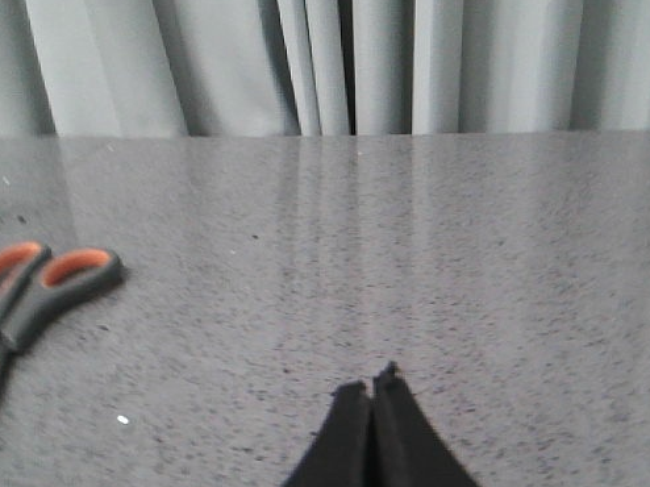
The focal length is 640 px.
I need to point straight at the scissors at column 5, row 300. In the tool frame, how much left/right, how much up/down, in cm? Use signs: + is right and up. -17.8, -6.2
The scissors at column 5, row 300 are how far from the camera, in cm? 31.8
